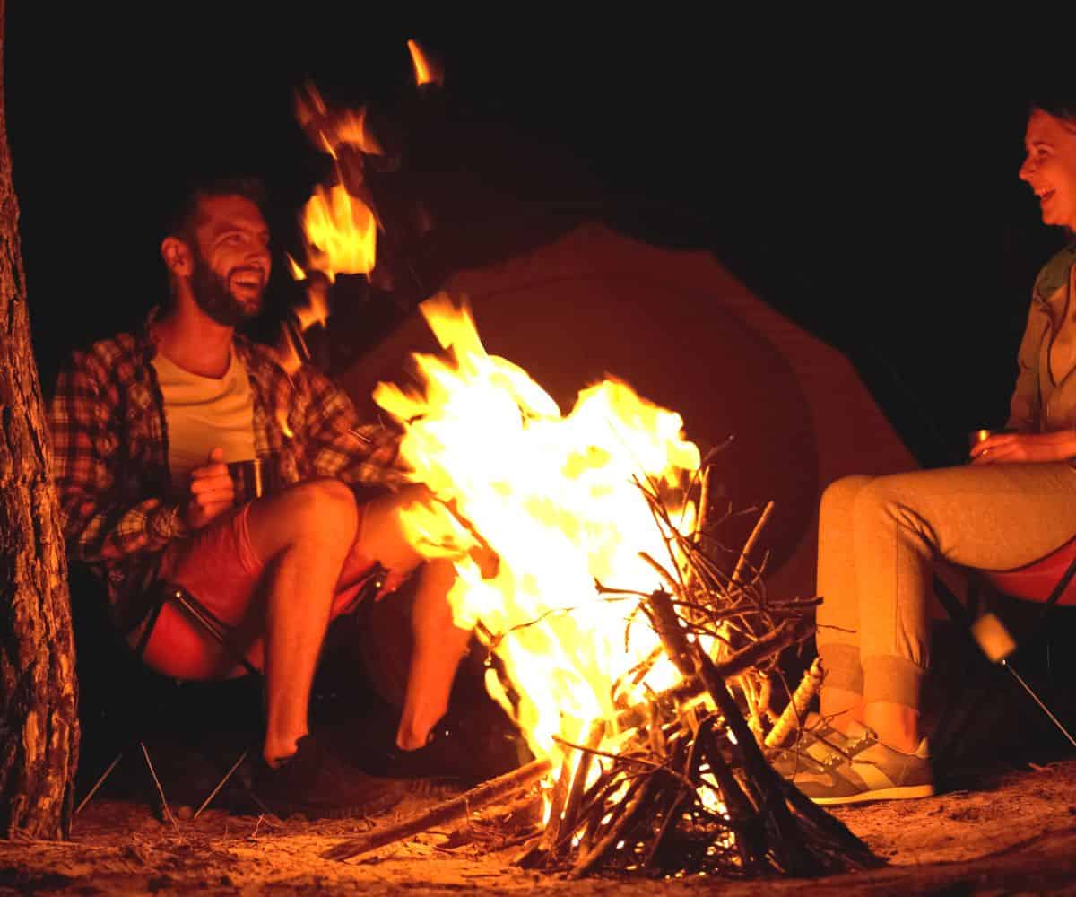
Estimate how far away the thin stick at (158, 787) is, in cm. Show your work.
Endpoints: (139, 742), (177, 828)
Actual span: about 23.7 cm
Span in the image = sqrt((177 - 139)^2 + (828 - 742)^2) = 94 px
Focal length: about 1250 px
Distance from the camera = focal length * actual span / span in the image = 1250 * 23.7 / 94 = 315.2 cm
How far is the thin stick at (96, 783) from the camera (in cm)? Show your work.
Endpoints: (121, 753), (75, 814)
Actual span: about 19.3 cm
Span in the image = sqrt((121 - 75)^2 + (814 - 753)^2) = 76 px
Distance from the camera = focal length * actual span / span in the image = 1250 * 19.3 / 76 = 317.4 cm
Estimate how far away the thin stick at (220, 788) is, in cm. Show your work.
Endpoints: (248, 751), (193, 818)
Actual span: about 22.5 cm
Span in the image = sqrt((248 - 193)^2 + (818 - 751)^2) = 87 px
Distance from the camera = focal length * actual span / span in the image = 1250 * 22.5 / 87 = 323.3 cm
